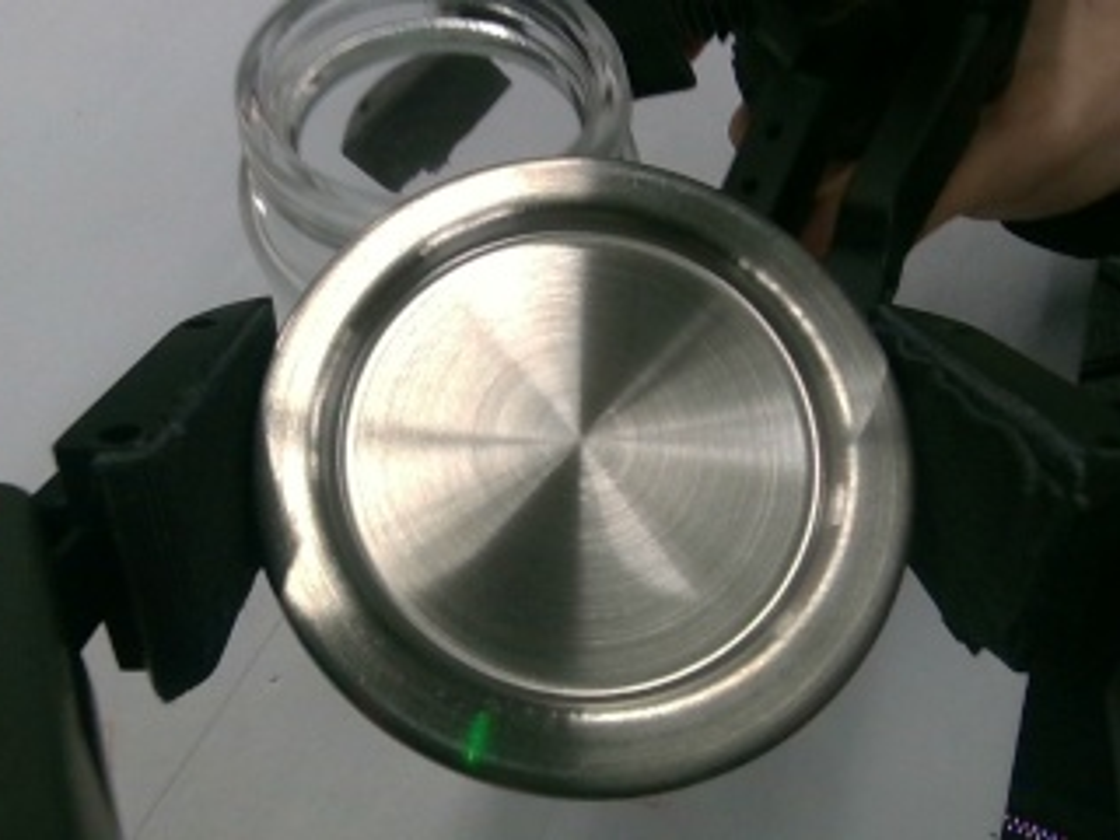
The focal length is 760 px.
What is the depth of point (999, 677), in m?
0.223
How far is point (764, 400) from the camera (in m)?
0.085
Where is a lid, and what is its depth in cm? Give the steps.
Position in the image: (586, 481)
Edge pixels: (267, 476), (908, 476)
Size in the image = 908 - 267 = 641 px
Physical size ~ 7.0 cm
Depth = focal length * physical size / size in the image = 760 * 7.0 / 641 = 8.3 cm
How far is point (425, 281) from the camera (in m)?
0.089
